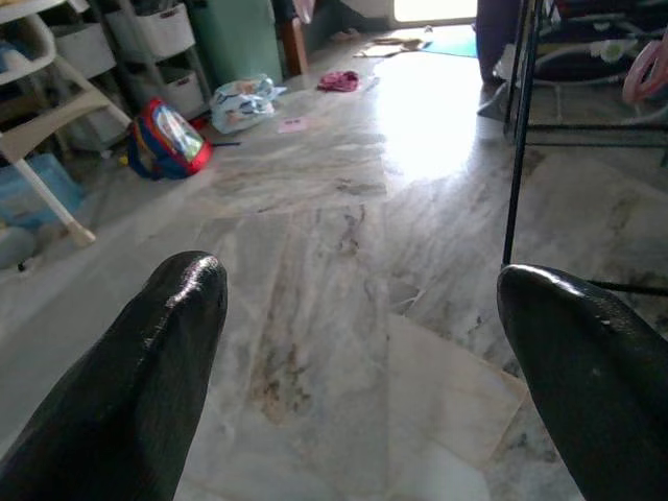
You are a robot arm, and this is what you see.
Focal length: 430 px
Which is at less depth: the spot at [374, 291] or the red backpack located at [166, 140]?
the spot at [374, 291]

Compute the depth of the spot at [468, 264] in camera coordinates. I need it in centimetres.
106.3 cm

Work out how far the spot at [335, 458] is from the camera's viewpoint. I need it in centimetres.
77.1 cm

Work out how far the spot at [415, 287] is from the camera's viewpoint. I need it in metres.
1.031 m

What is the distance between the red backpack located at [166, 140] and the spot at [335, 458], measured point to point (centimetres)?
123.9 cm

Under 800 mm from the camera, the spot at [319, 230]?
no

